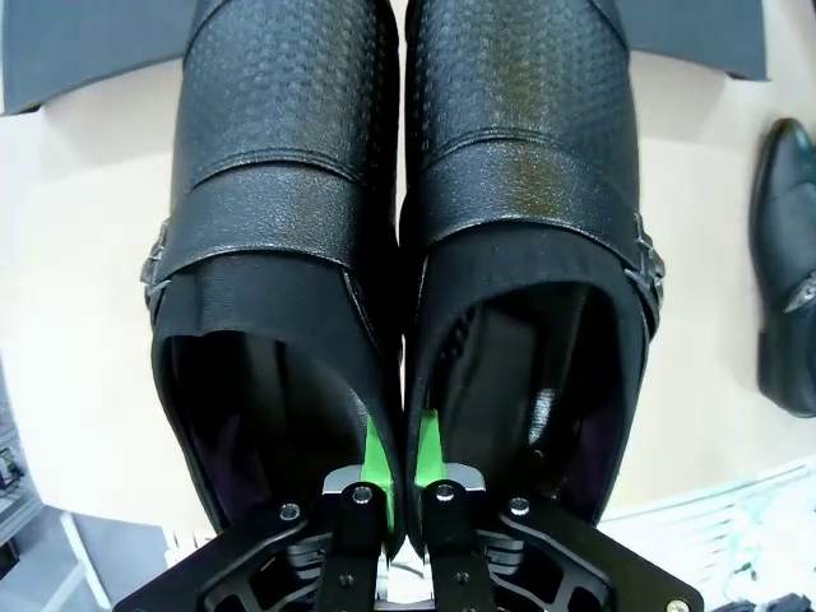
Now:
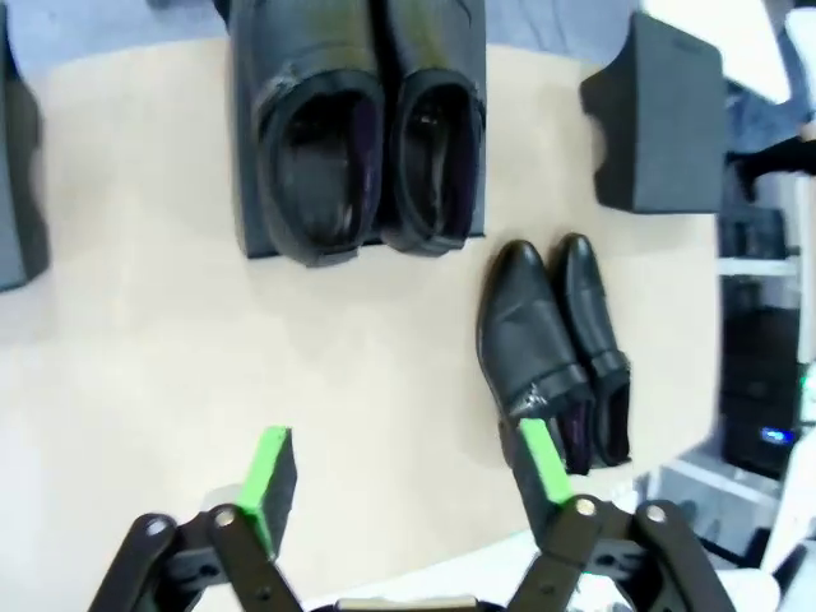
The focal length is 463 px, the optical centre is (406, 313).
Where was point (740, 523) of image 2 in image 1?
out of view
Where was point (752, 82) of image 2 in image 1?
out of view
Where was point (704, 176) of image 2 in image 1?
out of view
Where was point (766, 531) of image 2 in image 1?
out of view
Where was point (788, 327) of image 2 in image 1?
out of view
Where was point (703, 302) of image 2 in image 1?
out of view
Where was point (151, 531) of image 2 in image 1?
on the gripper
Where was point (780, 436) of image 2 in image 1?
out of view
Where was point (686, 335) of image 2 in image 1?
out of view
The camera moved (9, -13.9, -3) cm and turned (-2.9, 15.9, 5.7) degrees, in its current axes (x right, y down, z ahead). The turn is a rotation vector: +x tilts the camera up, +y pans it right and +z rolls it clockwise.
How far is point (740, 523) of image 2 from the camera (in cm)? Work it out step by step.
In image 1: out of view, so can't triangulate
Depth ≈ 210.2 cm
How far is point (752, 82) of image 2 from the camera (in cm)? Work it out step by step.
In image 1: out of view, so can't triangulate
Depth ≈ 70.1 cm
